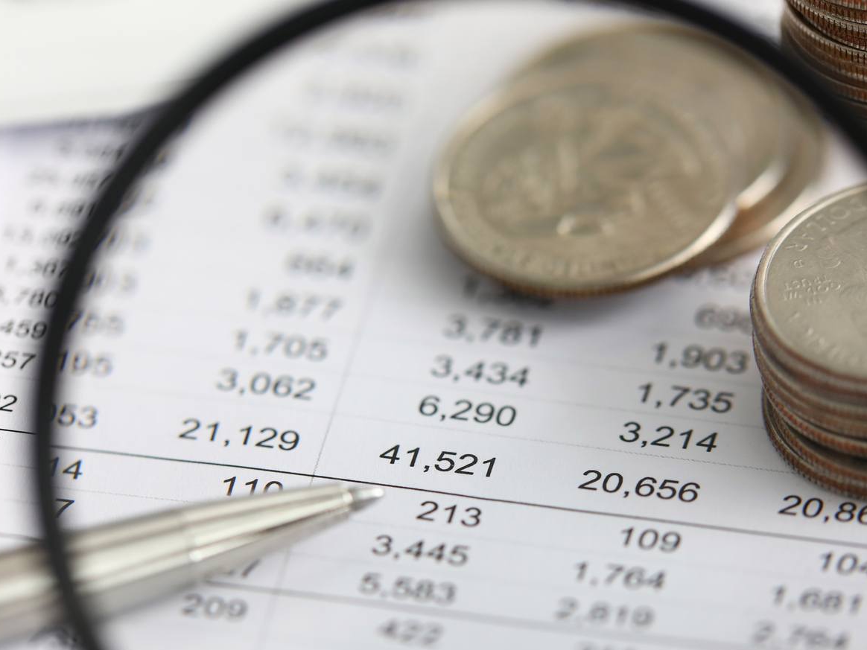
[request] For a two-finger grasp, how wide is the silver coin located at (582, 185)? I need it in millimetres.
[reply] 24mm
